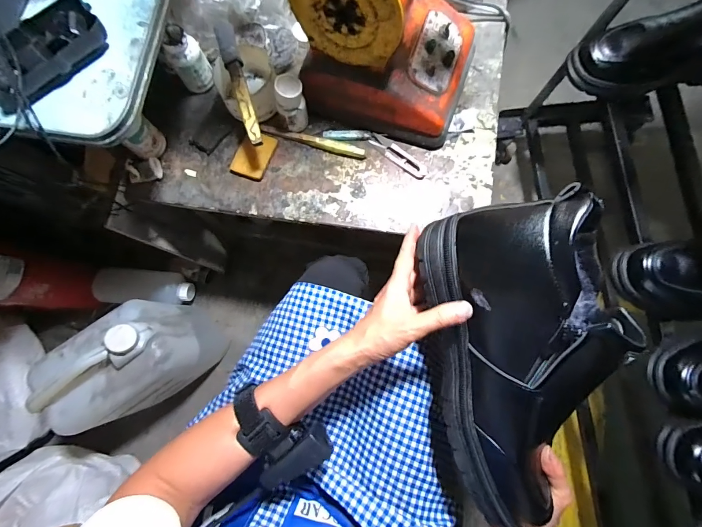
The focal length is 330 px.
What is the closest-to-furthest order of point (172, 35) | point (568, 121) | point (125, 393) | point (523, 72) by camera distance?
1. point (172, 35)
2. point (125, 393)
3. point (568, 121)
4. point (523, 72)

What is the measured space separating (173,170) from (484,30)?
54.5 centimetres

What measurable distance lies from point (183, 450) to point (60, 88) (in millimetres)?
355

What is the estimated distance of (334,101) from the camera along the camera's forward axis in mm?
491

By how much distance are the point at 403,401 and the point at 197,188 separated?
0.42 m

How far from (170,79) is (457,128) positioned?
44.2 cm

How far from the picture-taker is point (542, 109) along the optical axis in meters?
0.76

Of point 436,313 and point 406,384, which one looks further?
point 406,384

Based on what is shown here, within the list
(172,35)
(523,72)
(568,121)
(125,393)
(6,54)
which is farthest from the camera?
(523,72)

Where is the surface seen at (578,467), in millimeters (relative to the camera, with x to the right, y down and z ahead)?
(524, 469, 769)

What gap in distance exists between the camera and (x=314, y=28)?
15.78 inches

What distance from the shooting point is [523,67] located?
95.4cm

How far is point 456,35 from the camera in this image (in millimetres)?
473

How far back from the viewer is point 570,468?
78.1 cm

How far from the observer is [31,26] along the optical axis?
1.038 ft

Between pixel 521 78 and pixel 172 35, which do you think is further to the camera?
pixel 521 78

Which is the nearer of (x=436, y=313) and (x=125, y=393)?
(x=436, y=313)

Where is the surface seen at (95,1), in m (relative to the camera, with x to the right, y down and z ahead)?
(-0.246, -0.251, 0.321)

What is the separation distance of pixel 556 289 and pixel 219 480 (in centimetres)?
32.0

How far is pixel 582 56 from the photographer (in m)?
0.53

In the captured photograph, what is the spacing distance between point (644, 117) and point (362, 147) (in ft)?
2.50

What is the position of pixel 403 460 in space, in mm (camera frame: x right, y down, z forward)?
(57, 215, 365)

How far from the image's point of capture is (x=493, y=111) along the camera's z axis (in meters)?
0.52
